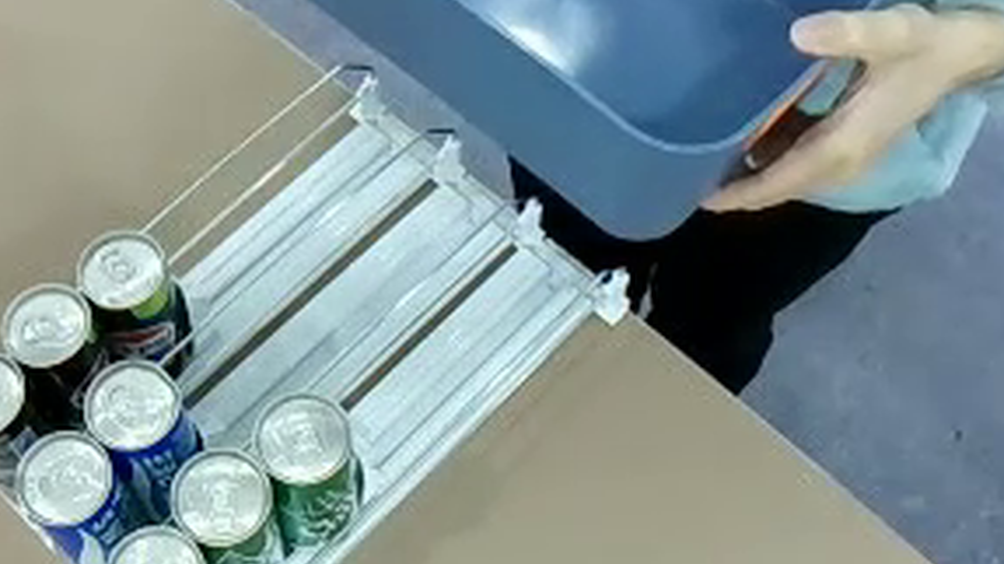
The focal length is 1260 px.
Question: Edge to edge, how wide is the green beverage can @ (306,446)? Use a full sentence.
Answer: Edge to edge, the green beverage can @ (306,446) spans 4.5 centimetres.

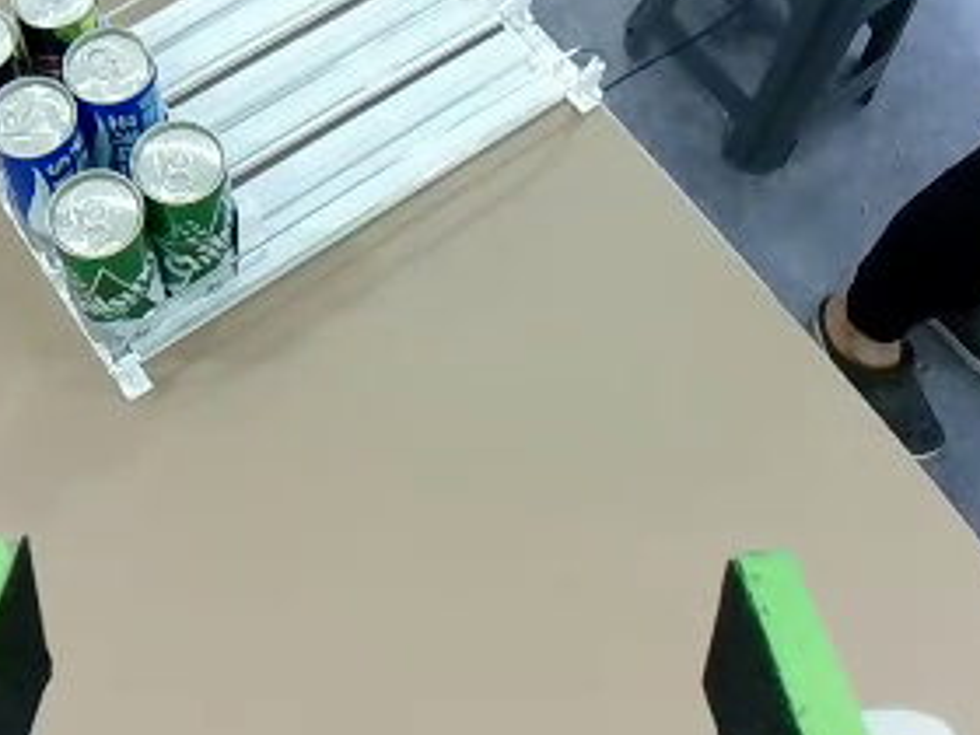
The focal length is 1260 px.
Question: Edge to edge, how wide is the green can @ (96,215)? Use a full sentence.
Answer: Edge to edge, the green can @ (96,215) spans 4.4 centimetres.

